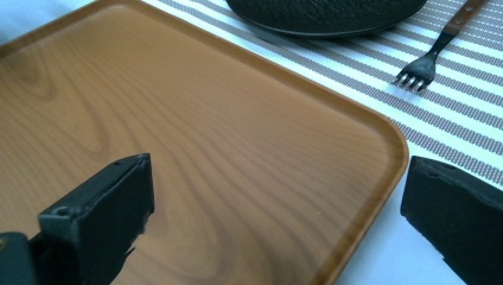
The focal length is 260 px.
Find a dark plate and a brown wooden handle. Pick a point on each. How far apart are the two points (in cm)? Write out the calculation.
Dark plate: pixel (303, 18), depth ≈ 25.8 cm
Brown wooden handle: pixel (463, 16), depth ≈ 23.5 cm
Difference across the image ≈ 14.3 cm
Depth difference = 25.8 - 23.5 = 2.3 cm
Total distance = √(difference across the image² + depth difference²) = √(14.3² + 2.3²) = 14.5 cm
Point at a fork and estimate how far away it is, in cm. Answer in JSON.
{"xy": [414, 77], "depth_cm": 20.8}
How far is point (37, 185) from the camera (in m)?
0.179
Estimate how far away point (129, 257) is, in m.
0.145
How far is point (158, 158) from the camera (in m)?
0.183
